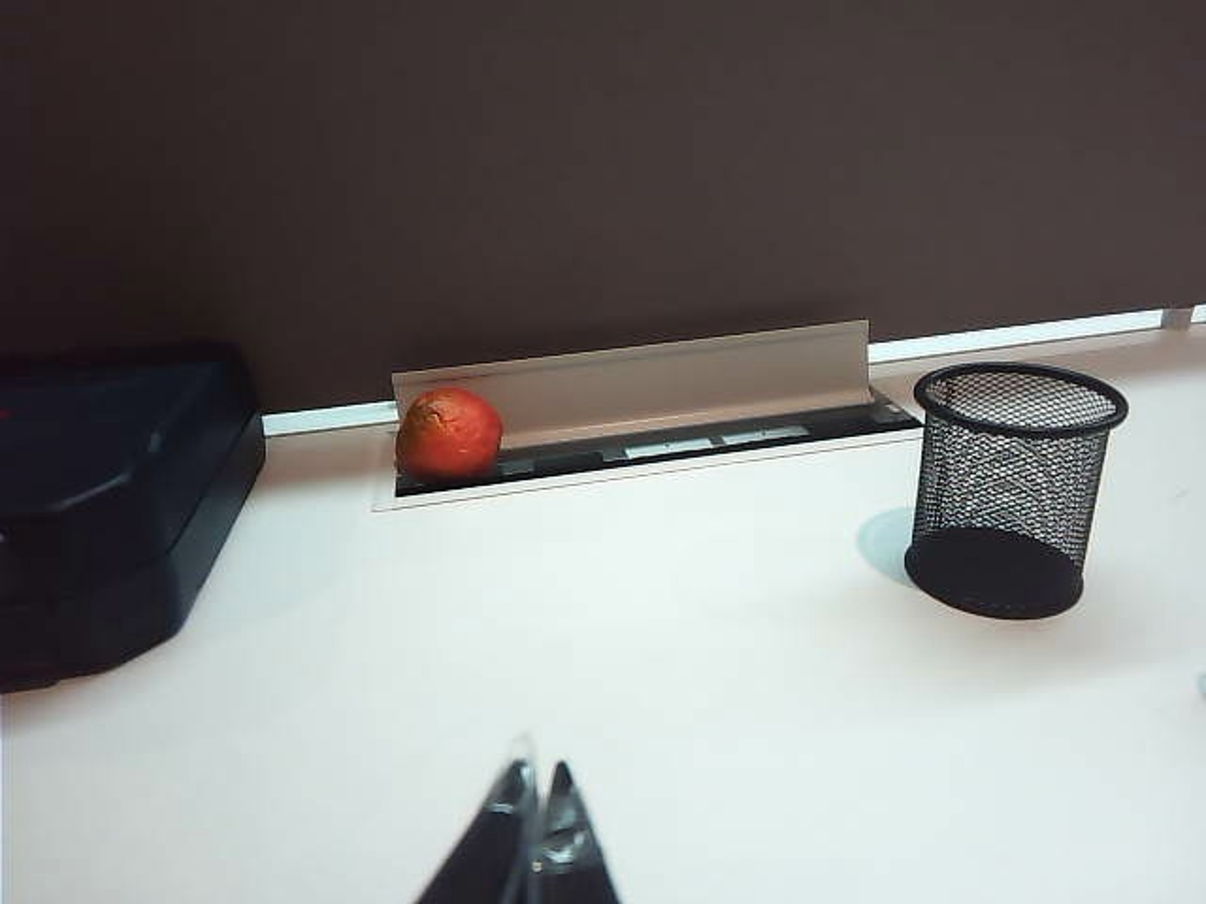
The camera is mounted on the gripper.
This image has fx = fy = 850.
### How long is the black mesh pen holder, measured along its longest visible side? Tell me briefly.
Estimated 125mm.

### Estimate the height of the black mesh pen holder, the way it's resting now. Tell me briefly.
I'd say 96mm.

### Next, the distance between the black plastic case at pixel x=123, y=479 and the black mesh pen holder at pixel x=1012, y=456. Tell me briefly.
Somewhere around 400mm.

